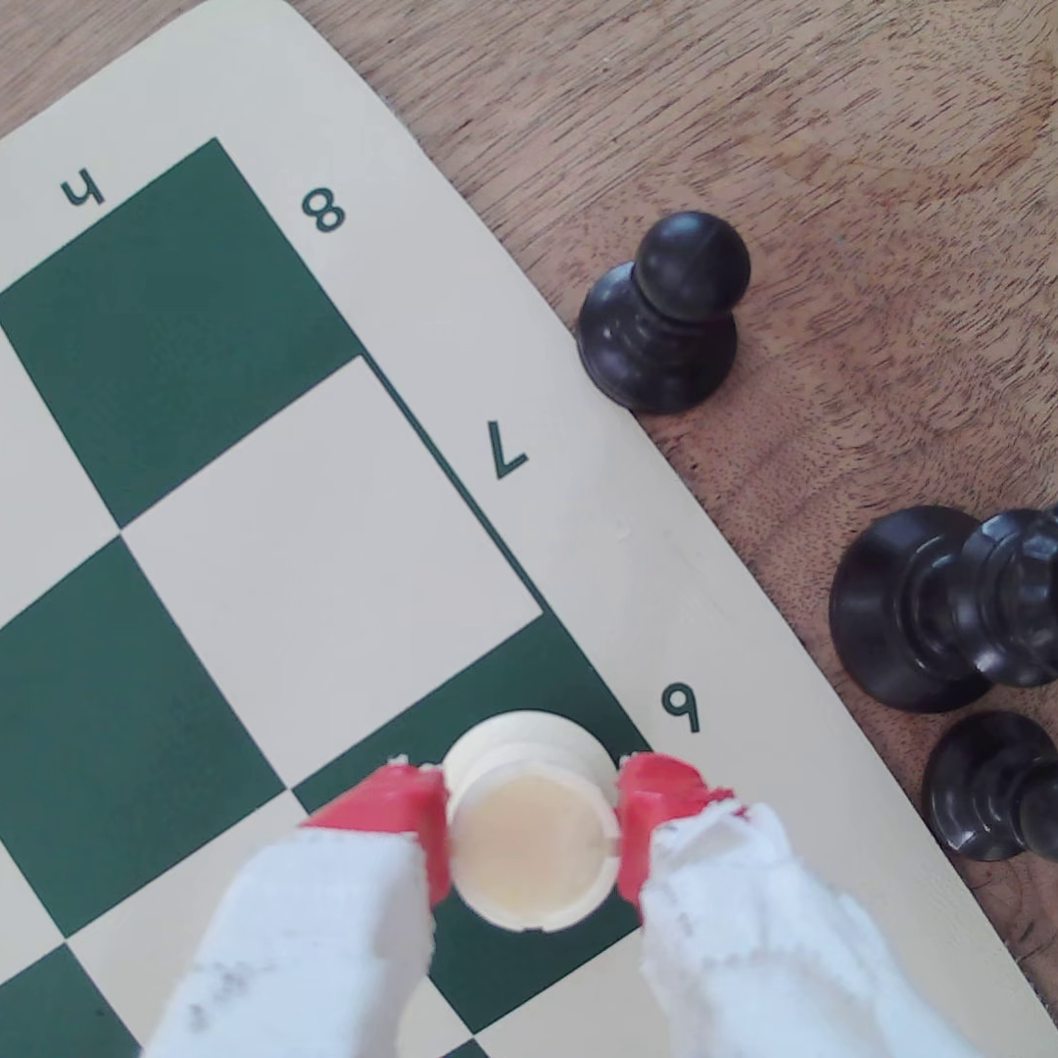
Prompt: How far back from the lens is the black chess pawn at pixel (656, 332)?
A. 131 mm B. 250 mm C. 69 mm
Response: A

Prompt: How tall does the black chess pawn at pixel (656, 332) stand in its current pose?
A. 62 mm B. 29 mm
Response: B

